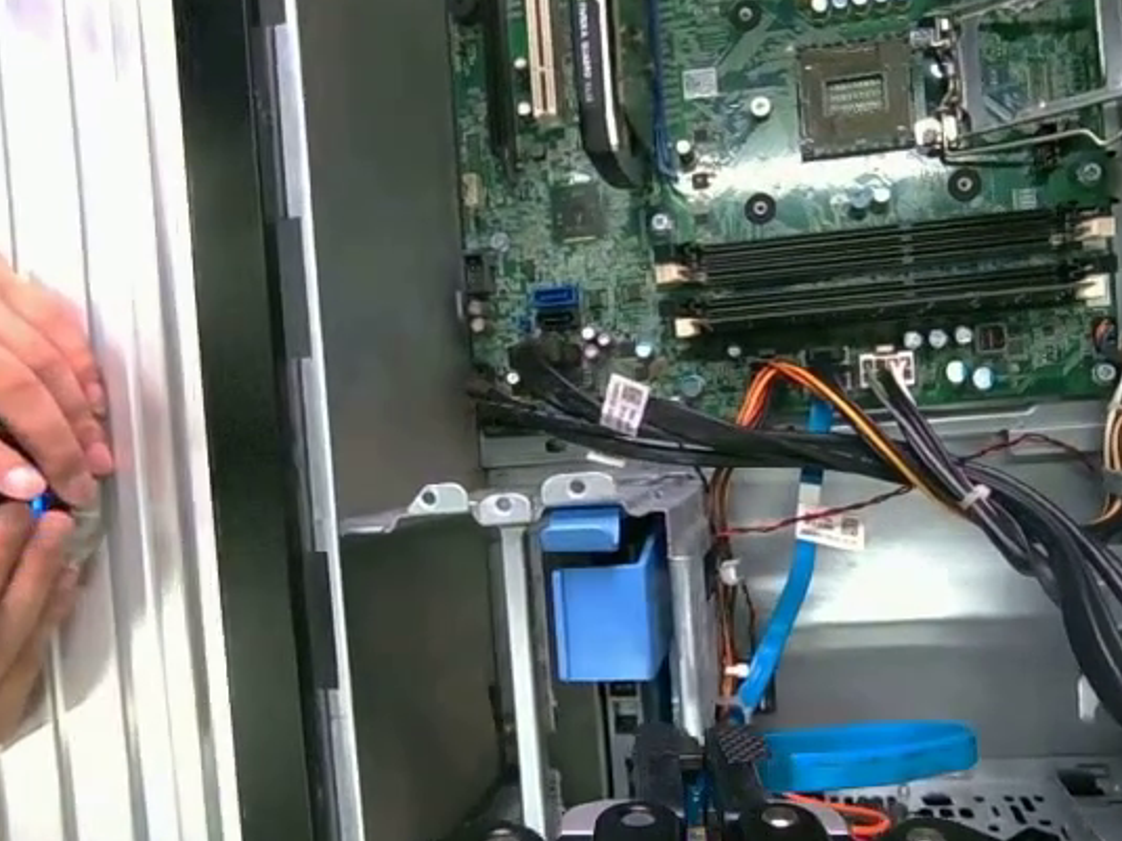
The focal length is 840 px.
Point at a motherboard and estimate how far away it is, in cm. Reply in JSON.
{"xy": [751, 145], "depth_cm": 31.9}
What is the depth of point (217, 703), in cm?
38.7
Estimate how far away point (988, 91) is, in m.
0.30
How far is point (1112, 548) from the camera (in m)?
0.26
